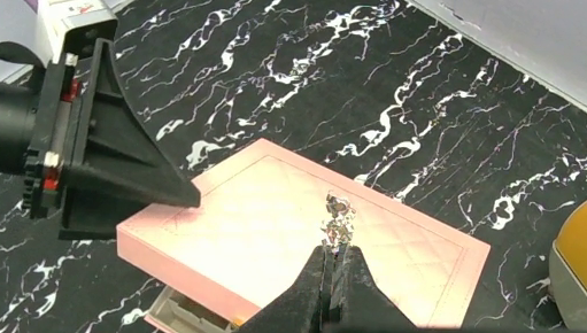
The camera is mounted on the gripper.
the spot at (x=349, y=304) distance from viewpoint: 3.6 inches
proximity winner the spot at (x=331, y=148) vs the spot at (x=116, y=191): the spot at (x=116, y=191)
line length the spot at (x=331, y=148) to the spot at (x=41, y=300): 13.3 inches
